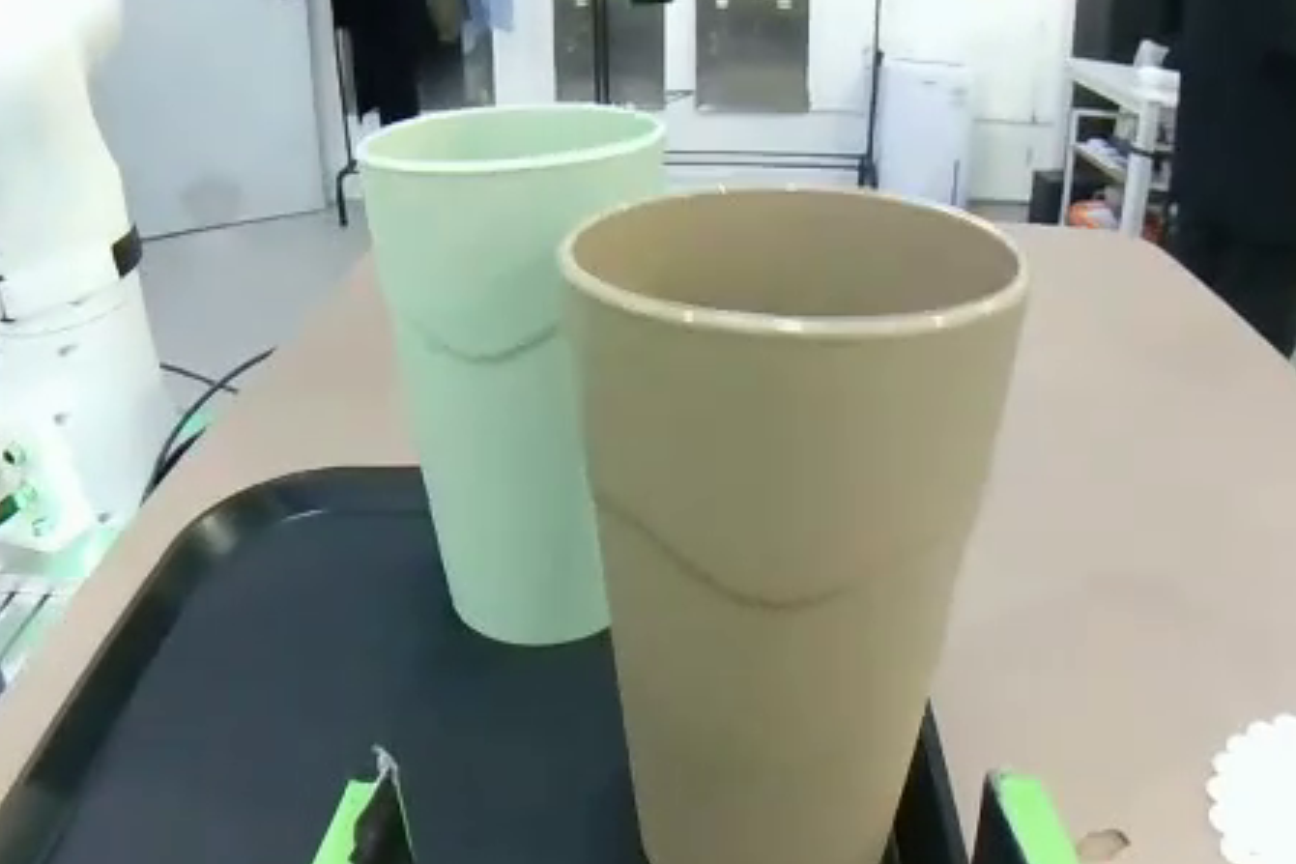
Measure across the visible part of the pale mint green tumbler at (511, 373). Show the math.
Real size ~ 16.9 cm
Endpoints: (511, 108), (511, 642)
Size in the image = 642 - 108 = 534 px
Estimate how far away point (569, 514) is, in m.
0.310
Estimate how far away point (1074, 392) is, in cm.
50.2
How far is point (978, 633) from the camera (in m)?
0.342
